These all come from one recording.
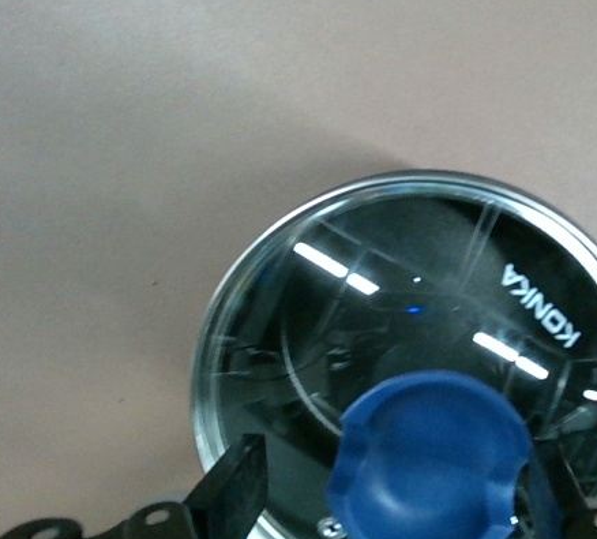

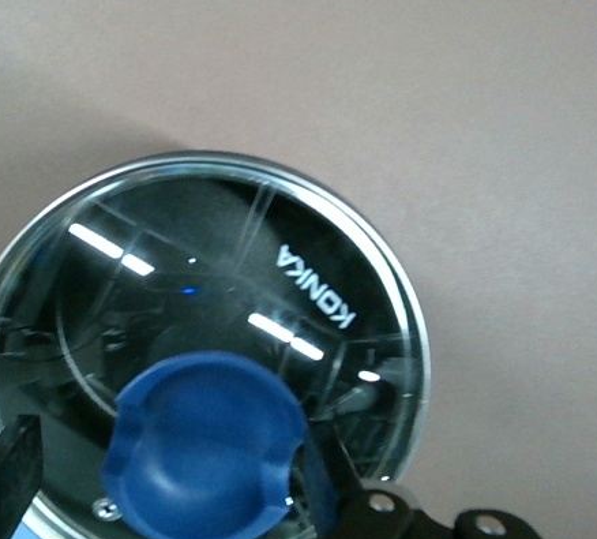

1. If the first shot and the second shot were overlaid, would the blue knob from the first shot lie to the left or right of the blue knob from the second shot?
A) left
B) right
B
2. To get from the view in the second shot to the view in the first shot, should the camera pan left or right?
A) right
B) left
B
